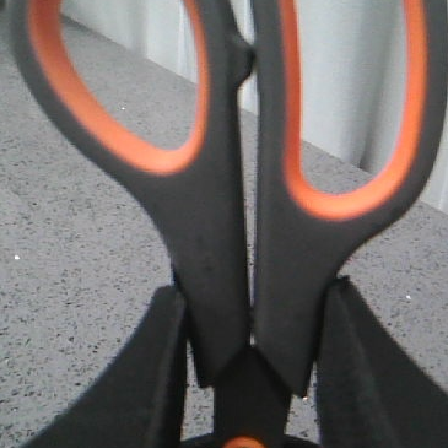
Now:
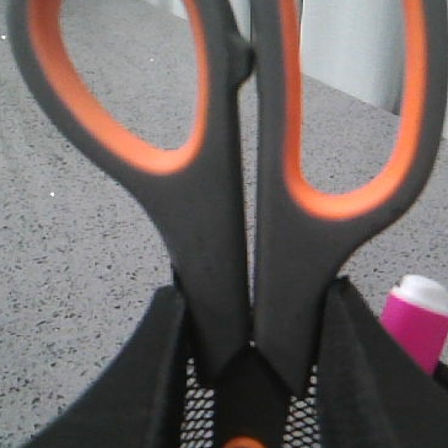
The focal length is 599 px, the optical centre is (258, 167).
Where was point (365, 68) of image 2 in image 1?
[332, 122]
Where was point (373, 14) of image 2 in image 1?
[340, 72]
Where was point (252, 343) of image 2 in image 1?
moved
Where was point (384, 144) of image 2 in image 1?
hidden
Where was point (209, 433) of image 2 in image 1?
moved
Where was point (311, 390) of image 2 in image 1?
moved
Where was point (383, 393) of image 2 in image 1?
on the gripper
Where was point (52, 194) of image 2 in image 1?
[16, 258]
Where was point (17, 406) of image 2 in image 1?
out of view
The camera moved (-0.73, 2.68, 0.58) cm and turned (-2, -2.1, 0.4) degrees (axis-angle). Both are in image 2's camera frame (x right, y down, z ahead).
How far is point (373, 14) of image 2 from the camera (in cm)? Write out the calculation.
Match in image 1: (340, 72)
Lens distortion: small
Corrected for the turn = (340, 72) rotated by (2, 2.1, -0.4) degrees = (362, 49)
Parallax in y = 49 − 14 = 35 px
Pixels from centre = 49 − 167 = -118 px
Depth = (focal length × move down − pixels from centre × move ahead) / parallax = (599 × 2.68 − (-118) × 0.58) / 35 = (1605.32 − (-68.44)) / 35 = 1673.76 / 35 = 47.8 cm
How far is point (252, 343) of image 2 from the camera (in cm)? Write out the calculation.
Match in image 1: it moved, so can't triangulate
Estimated depth ≈ 11.5 cm
